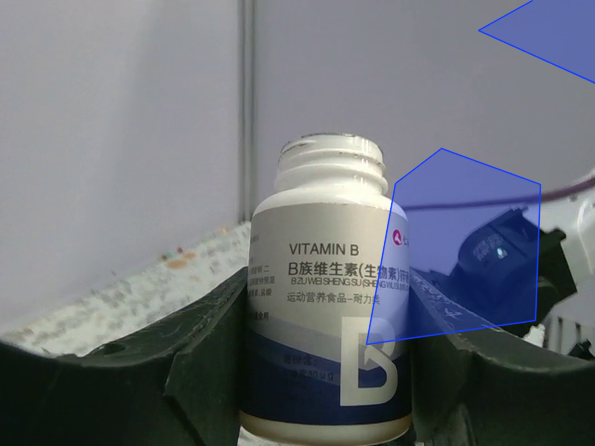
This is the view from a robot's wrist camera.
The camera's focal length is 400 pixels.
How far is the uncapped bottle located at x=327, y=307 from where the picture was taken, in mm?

100 mm.

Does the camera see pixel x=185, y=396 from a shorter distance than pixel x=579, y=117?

Yes.

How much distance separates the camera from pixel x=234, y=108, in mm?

940 mm.

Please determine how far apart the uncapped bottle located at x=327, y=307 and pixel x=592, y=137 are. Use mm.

708 mm.

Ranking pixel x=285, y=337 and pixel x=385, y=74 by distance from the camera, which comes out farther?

Pixel x=385, y=74.

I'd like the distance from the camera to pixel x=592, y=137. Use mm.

604 mm.

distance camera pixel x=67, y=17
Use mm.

602 mm.

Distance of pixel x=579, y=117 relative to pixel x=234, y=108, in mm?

693 mm.

